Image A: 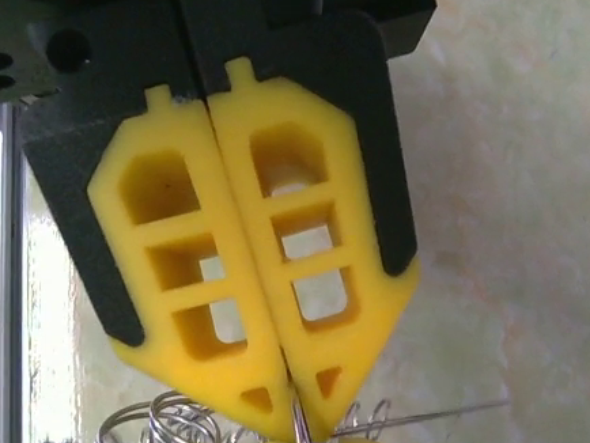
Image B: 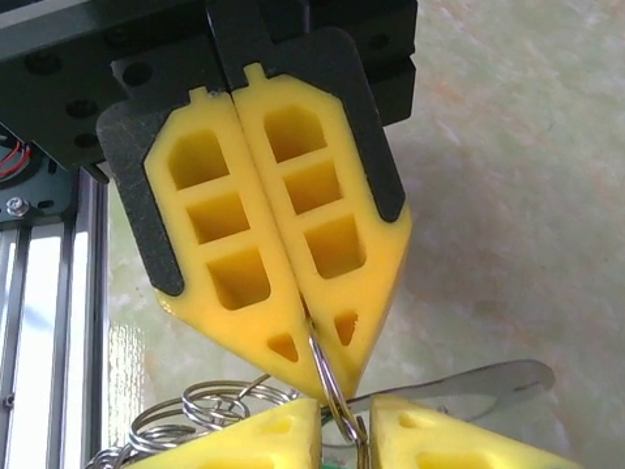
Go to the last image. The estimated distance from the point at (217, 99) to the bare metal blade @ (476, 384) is 26.8 cm.
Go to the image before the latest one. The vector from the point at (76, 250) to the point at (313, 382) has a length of 4.3 cm.
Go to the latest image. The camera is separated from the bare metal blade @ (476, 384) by 30.8 cm.
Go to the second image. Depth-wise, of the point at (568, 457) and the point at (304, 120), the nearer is the point at (304, 120).
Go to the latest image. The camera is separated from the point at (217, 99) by 9.9 cm.
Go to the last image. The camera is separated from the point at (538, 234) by 36.2 cm.
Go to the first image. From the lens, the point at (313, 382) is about 8.7 cm away.
